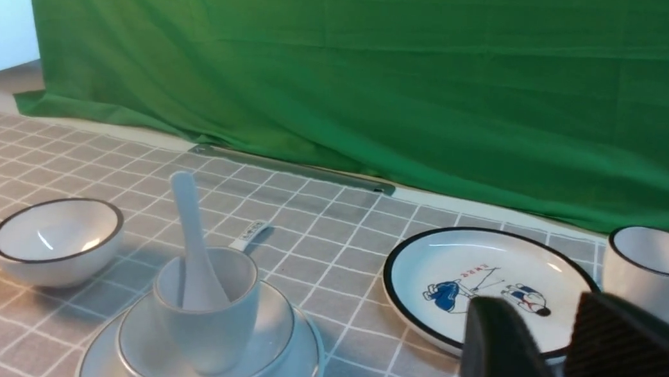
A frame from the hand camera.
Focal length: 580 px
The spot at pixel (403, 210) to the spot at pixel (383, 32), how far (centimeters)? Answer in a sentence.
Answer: The distance from the spot at pixel (403, 210) to the spot at pixel (383, 32) is 21.0cm.
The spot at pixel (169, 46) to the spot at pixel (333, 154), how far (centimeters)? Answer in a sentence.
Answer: The distance from the spot at pixel (169, 46) to the spot at pixel (333, 154) is 28.3cm.
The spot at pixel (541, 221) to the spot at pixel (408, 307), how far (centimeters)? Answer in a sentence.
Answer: The distance from the spot at pixel (541, 221) to the spot at pixel (408, 307) is 24.1cm.
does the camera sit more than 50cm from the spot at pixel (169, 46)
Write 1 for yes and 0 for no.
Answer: 1
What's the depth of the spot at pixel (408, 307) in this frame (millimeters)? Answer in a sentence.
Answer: Looking through the camera, the spot at pixel (408, 307) is about 508mm away.
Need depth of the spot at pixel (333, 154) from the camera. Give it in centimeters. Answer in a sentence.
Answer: Measured from the camera, the spot at pixel (333, 154) is 76.1cm away.
